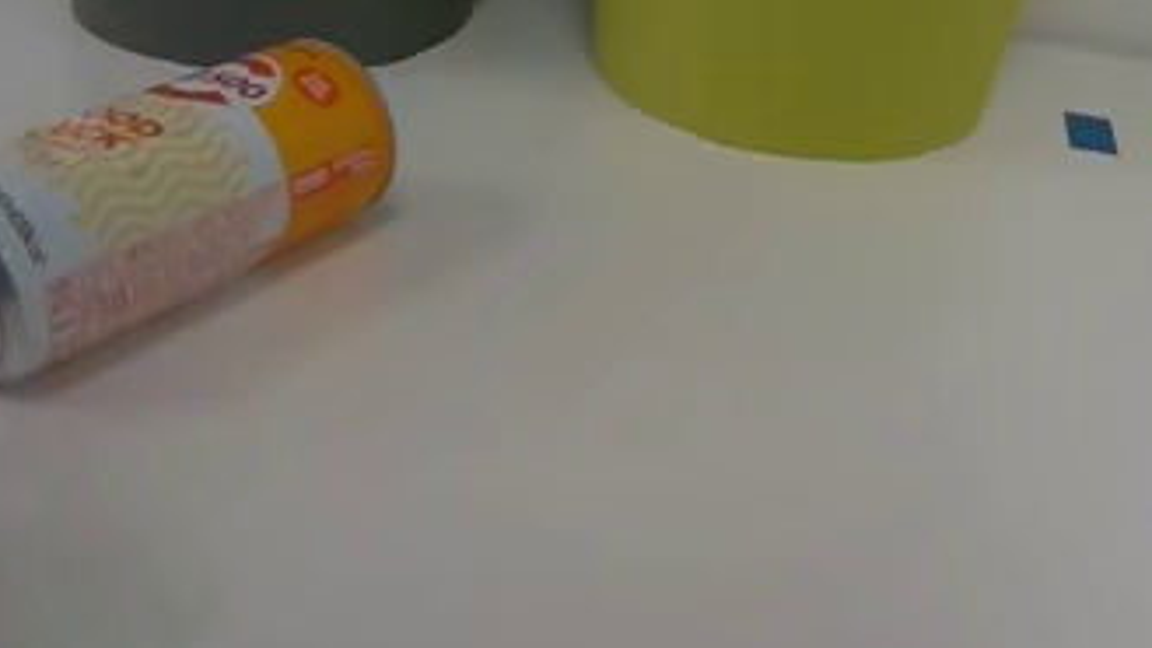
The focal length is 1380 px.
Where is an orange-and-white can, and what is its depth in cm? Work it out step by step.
Location: (64, 239)
Opposite edges: (99, 107), (183, 303)
Apparent size = sqrt((183 - 99)^2 + (303 - 107)^2) = 213 px
Real size ≈ 5.2 cm
Distance = focal length * real size / apparent size = 1380 * 5.2 / 213 = 33.7 cm
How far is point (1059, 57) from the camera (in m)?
0.61
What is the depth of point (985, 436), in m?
0.36
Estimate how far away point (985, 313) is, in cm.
41.4
